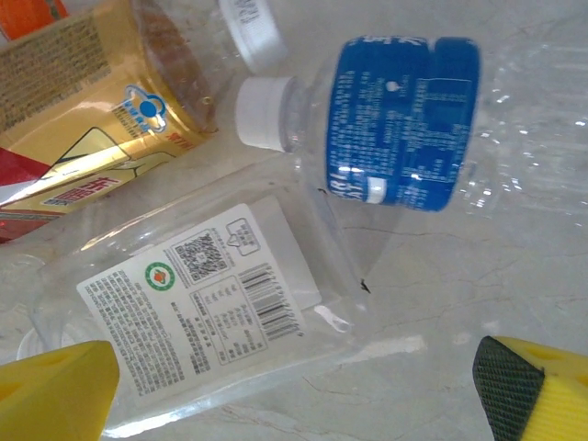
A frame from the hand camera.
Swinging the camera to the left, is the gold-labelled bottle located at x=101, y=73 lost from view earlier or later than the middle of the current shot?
later
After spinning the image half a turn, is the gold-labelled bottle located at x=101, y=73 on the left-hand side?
no
